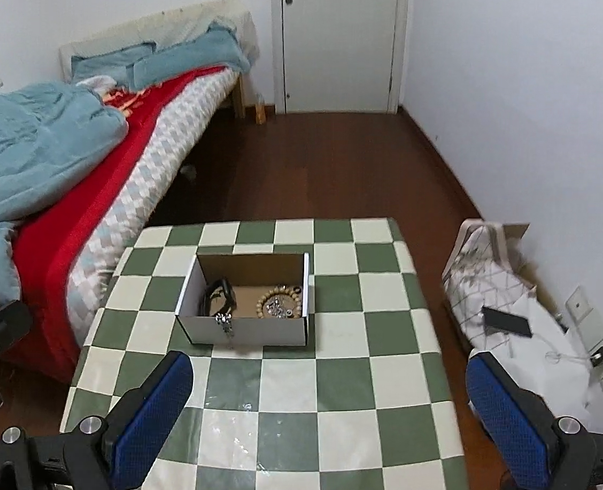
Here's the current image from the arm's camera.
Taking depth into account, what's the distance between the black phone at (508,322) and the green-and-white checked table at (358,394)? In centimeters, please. 57.1
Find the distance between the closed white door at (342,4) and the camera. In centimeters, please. 182.1
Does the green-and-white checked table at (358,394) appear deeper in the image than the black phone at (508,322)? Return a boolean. False
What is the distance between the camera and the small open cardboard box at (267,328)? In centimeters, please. 43.4
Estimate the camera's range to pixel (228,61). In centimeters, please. 177.8
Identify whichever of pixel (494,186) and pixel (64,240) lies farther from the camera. pixel (494,186)
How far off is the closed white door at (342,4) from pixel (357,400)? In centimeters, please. 235.9
